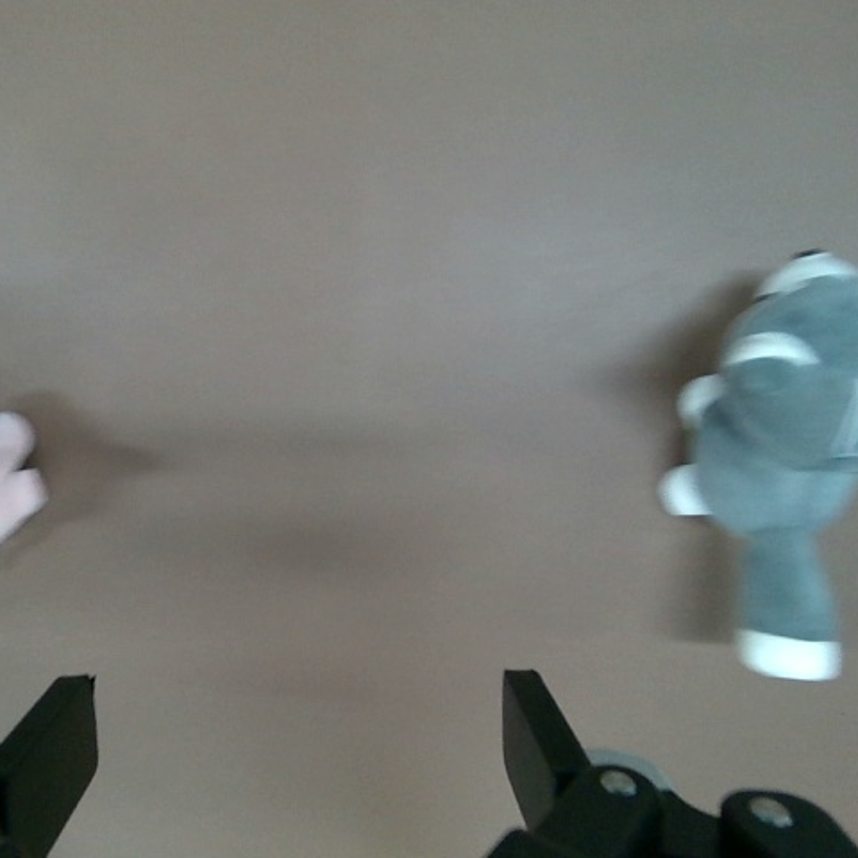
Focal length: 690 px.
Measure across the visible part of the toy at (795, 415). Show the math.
Actual size: about 22.9 cm
Opposite edges: (740, 597), (843, 262)
Size in pixels = sqrt((843 - 740)^2 + (597 - 262)^2) = 350 px
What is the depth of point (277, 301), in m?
0.58
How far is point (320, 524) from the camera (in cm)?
60.1
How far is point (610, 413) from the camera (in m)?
0.55
